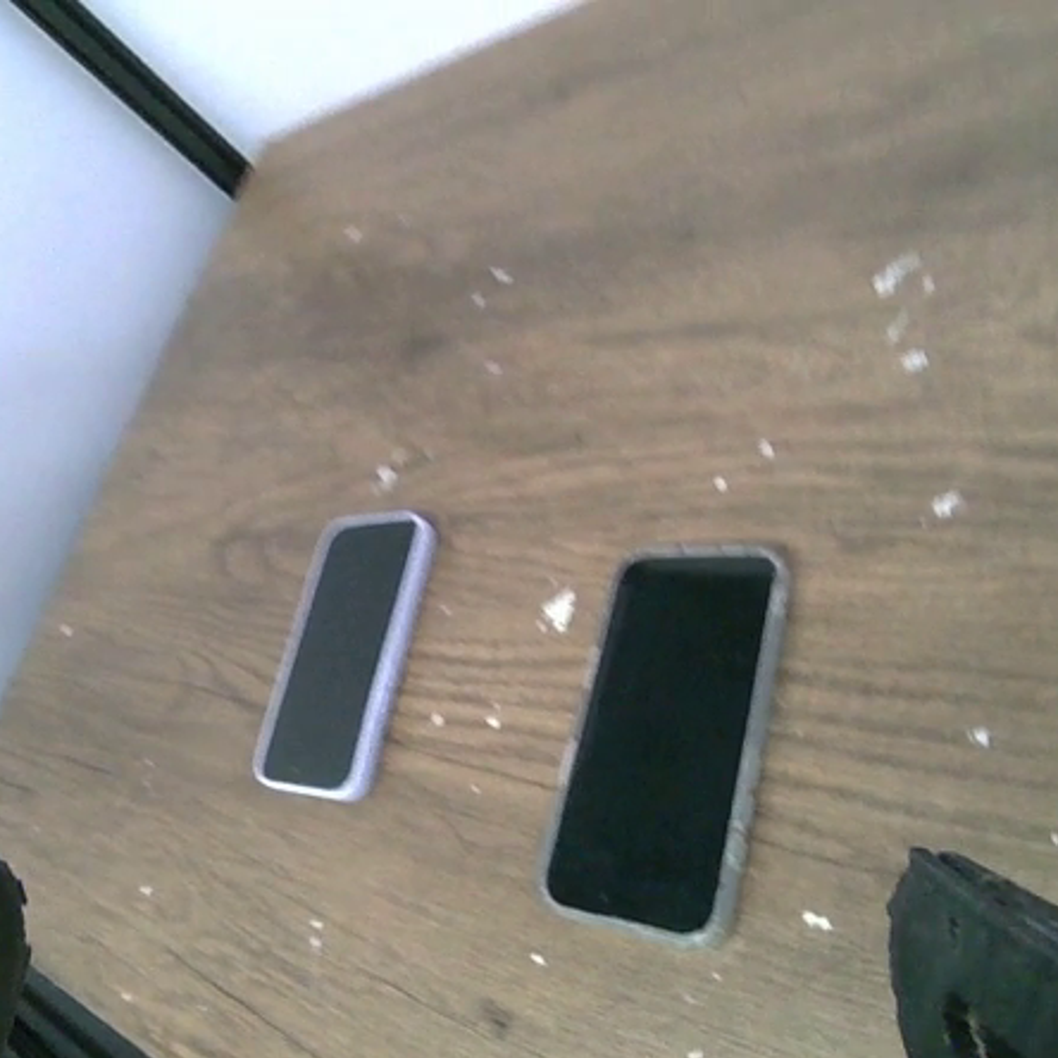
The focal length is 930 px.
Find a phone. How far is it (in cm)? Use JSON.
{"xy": [661, 773], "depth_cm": 34.6}
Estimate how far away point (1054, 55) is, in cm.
37.9
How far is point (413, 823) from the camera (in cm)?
42.0
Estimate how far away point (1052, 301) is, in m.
0.336
